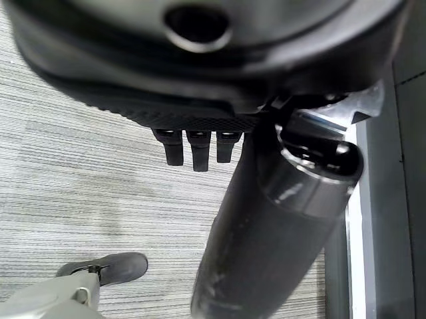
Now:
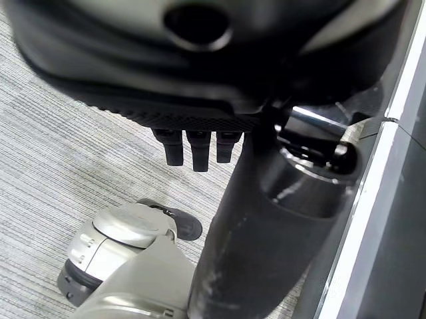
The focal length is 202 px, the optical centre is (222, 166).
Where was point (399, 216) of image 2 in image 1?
[372, 128]
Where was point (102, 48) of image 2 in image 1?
on the gripper
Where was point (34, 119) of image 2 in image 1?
[52, 164]
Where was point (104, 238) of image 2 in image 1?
hidden
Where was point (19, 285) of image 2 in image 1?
[113, 311]
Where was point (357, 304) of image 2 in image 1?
[367, 201]
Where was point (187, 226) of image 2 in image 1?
hidden
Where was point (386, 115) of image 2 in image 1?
hidden
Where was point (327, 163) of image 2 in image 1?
on the gripper
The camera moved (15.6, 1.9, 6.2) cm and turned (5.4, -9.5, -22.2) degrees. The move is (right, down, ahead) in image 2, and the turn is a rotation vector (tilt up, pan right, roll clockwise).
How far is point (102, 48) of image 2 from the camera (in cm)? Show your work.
Match in image 1: it moves with the camera, so can't triangulate
Estimated depth ≈ 4.5 cm
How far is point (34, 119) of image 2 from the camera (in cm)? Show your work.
Match in image 1: (52, 164)
Lens distortion: small
Without the rotation = (52, 164) rotated by (-5.4, 9.5, 22.2) degrees = (111, 131)
Shift in x = 111 - 34 = 77 px
Pixels from centre = 111 - 222 = -111 px
Depth = (focal length × move right - pixels from centre × move ahead) / shift = (202 × 15.6 - (-111) × 6.2) / 77 = (3151.2 - (-688.2)) / 77 = 3839.4 / 77 = 49.9 cm
